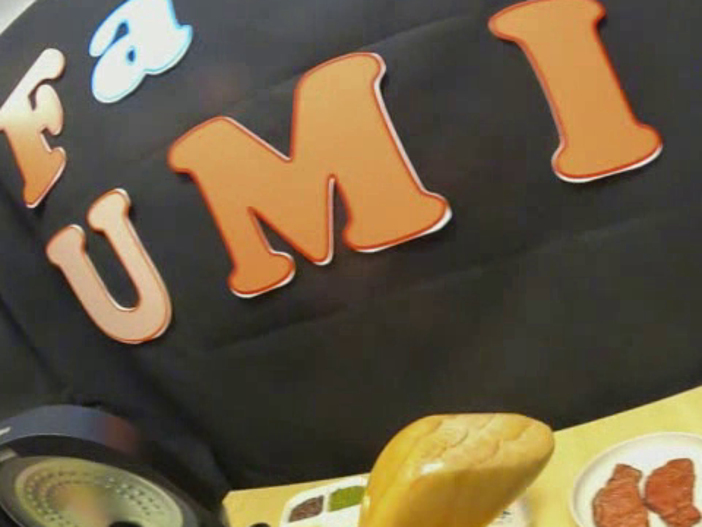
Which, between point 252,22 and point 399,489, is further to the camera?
point 252,22

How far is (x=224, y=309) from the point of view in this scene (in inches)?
29.24

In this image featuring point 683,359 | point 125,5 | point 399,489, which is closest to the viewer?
point 399,489

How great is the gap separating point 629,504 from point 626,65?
2.023 feet

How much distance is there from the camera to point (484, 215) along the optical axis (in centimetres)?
59.9

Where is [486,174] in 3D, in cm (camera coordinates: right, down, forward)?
(17.3, -13.4, 58.5)

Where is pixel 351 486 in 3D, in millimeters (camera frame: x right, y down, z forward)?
(-4, 392, 655)

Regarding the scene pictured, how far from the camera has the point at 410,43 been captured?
1.852 feet

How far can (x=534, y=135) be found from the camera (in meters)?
0.554

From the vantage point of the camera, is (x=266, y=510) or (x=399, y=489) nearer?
(x=399, y=489)

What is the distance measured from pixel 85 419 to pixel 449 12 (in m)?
0.656

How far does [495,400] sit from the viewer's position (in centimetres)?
65.6

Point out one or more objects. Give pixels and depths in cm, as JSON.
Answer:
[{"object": "small compartment tray", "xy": [322, 510], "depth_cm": 62.1}]

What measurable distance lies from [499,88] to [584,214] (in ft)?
0.714

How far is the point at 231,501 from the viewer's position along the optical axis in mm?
768

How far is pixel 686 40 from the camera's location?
1.489 feet

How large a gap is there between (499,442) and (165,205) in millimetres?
733

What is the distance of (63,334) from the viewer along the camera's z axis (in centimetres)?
87.0
